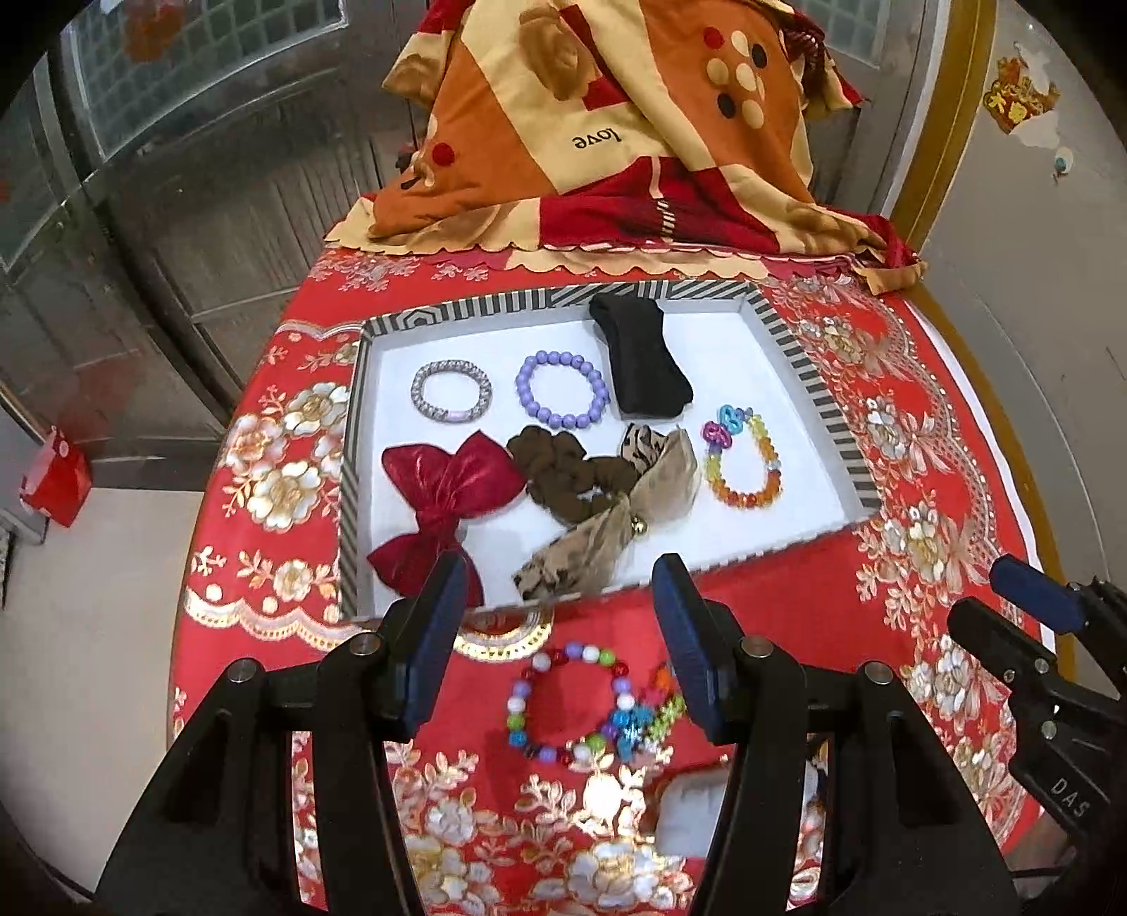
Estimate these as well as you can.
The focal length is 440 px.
Prompt: Is the brown scrunchie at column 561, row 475 narrow enough for a parallel gripper with a 21 millimetres stroke? Yes or no?
Response: no

Prompt: Hey, how would you shift the red bow at column 448, row 487 so it ends up where the brown scrunchie at column 561, row 475 is? Use the camera's left/right, up/down and forward/back.
Response: 65 millimetres to the right / 7 millimetres up / 8 millimetres forward

